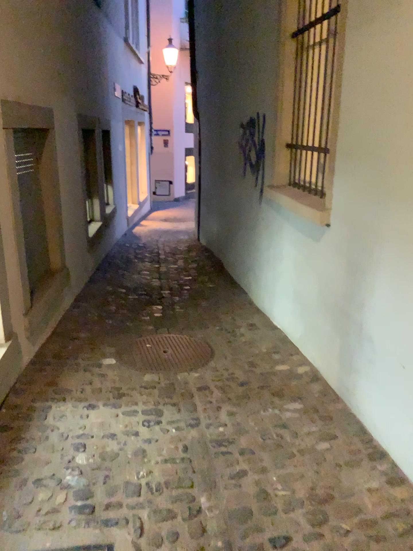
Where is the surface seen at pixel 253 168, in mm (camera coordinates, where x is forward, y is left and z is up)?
(4453, -469, 987)

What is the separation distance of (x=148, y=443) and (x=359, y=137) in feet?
5.99

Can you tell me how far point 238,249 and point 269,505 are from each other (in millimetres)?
3377

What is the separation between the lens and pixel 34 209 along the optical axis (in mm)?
3283

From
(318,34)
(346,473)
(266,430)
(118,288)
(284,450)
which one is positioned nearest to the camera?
(346,473)

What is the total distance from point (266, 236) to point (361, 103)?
191 cm

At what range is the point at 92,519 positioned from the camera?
1.75 meters

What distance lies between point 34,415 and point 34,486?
1.81 feet

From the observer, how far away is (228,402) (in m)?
2.61

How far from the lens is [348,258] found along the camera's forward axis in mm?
2473

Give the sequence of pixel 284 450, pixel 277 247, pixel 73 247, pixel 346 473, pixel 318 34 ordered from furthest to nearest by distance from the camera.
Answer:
pixel 73 247 > pixel 277 247 > pixel 318 34 > pixel 284 450 > pixel 346 473

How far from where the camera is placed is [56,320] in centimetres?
361

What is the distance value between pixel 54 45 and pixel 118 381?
272 centimetres

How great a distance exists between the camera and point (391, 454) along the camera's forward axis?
205cm

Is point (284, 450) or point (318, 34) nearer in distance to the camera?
point (284, 450)

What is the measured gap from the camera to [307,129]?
3348mm

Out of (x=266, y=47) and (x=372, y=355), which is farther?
(x=266, y=47)

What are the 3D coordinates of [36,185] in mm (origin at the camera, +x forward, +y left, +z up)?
(3363, 1242, 619)

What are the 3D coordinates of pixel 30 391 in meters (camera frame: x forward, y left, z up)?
(2.64, 1.01, -0.71)

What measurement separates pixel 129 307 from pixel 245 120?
215cm

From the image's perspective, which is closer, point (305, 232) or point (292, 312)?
point (305, 232)

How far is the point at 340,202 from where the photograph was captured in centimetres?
255

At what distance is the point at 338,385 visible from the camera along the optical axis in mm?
2639
